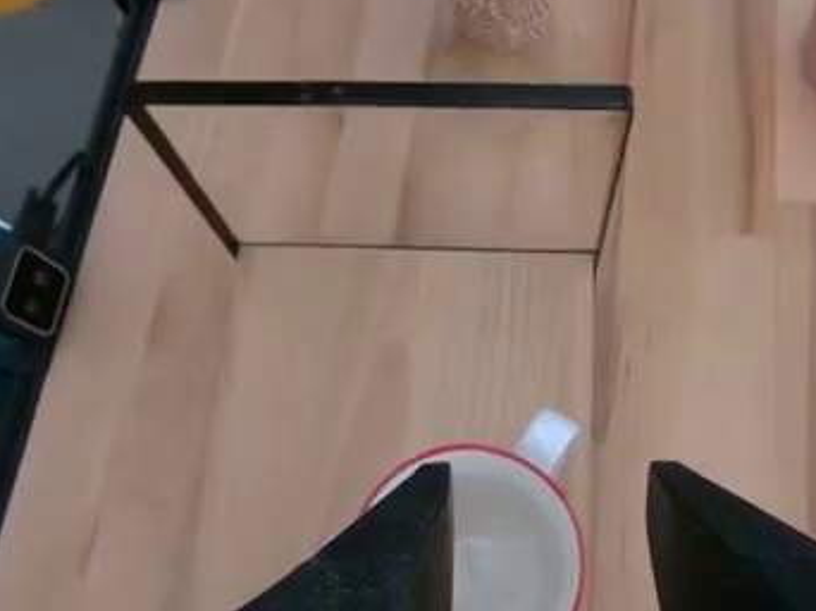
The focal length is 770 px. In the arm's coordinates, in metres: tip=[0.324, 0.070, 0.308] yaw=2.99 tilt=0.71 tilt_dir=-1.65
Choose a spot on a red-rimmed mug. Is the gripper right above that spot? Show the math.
Red-rimmed mug: at (480, 566)
Going straight down, the gripper lands at: (541, 578)
Offset right in the image ~ -0.023 m
Offset up in the image ~ 0.005 m
Image right, in the arm's axes = (cos(yaw), sin(yaw)) = (cos(2.99), sin(2.99)) = (-0.989, 0.151)
Image up, in the arm's axes = (-sin(yaw), cos(yaw)) = (-0.151, -0.989)
Move = offset right * image right + offset up * image up = -0.023 * (-0.989, 0.151) + 0.005 * (-0.151, -0.989) = (0.022, -0.008) m
New position = tip + move = (0.324, 0.070) + (0.022, -0.008) = (0.346, 0.062) m
Distance to move = sqrt(0.022**2 + (-0.008)**2) = 0.023 m
Lined up (within 0.02 m)? 0.023 >= 0.02, so no
